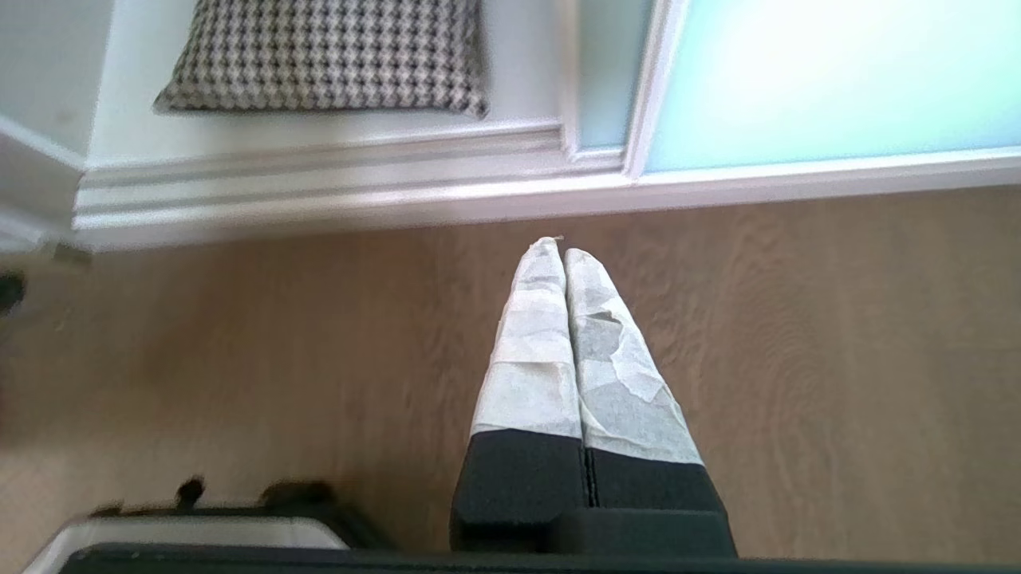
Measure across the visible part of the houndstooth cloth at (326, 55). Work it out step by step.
Real size ≈ 38.4 cm
Opposite edges: (183, 52), (480, 59)
Apparent size = √((480 − 183)² + (59 − 52)²) = 297 px
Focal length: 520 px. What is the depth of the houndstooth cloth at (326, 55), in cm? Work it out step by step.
Depth = focal length × real size / apparent size = 520 × 38.4 / 297 = 67.2 cm
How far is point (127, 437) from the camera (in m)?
0.735
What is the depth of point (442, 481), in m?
0.680
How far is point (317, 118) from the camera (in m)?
0.728
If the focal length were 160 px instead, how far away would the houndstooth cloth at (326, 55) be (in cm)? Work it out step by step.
Depth = focal length × real size / apparent size = 160 × 38.4 / 297 = 20.7 cm
